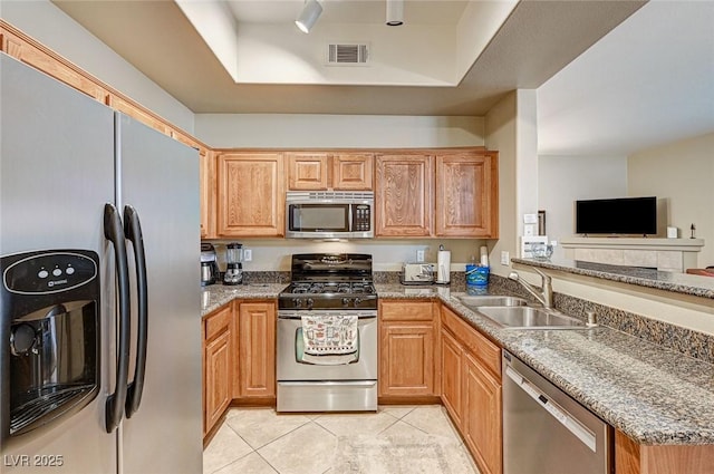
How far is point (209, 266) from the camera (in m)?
3.13
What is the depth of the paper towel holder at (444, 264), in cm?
319.5
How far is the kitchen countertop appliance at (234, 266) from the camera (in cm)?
324.2
